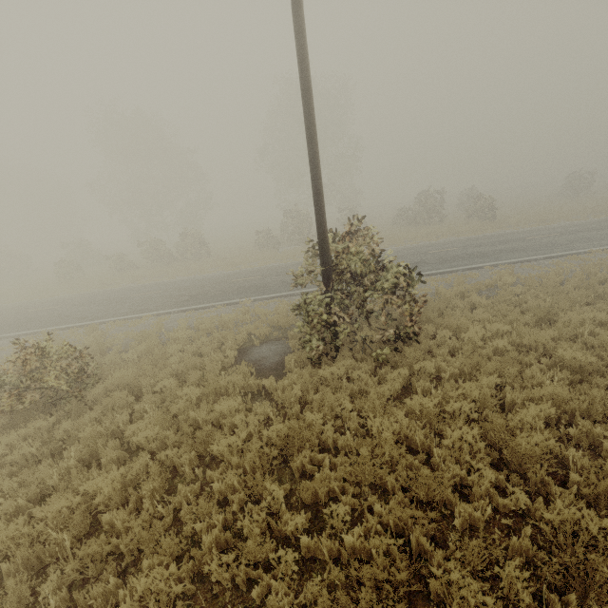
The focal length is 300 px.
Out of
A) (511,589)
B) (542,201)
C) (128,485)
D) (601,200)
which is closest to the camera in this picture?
(511,589)

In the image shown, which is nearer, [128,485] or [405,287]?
[128,485]

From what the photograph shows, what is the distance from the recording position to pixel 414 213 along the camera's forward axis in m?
29.8

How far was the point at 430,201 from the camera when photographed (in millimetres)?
27984

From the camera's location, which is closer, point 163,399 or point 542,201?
point 163,399

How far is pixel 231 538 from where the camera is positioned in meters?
4.24

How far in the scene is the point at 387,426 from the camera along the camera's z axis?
523 centimetres

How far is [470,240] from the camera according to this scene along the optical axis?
19.5 metres

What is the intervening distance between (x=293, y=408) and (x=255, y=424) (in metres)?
0.89

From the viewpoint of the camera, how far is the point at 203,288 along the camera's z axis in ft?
55.8

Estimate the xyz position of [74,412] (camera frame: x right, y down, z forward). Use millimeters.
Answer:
(-5728, 2716, 7590)

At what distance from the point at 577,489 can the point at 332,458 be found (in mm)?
3561

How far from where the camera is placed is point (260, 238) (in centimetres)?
2744

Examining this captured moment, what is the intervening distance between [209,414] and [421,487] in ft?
14.3

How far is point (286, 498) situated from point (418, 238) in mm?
22078

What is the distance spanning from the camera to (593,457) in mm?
4898

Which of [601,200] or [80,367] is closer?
[80,367]

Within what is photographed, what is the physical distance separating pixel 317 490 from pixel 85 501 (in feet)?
13.1

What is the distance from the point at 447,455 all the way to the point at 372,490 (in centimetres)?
135

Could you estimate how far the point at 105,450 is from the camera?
6090 millimetres

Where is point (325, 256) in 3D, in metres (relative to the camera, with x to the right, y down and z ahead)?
(0.53, -1.17, 7.57)

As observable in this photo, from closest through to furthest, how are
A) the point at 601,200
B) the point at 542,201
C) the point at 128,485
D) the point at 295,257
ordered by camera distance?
the point at 128,485
the point at 295,257
the point at 601,200
the point at 542,201
